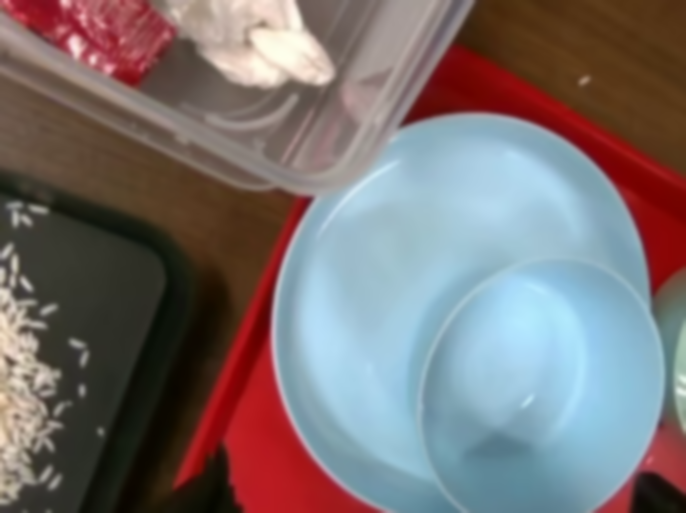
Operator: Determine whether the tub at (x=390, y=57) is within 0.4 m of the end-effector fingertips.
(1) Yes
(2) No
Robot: (1)
